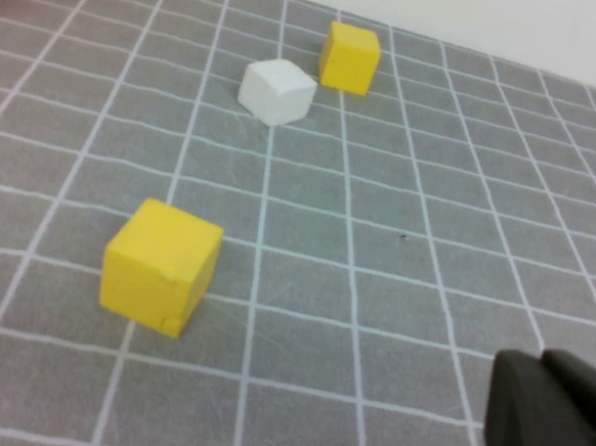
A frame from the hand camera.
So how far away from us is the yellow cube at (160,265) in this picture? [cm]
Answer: Roughly 23.0 cm.
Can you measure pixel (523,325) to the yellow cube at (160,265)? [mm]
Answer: Close to 194 mm.
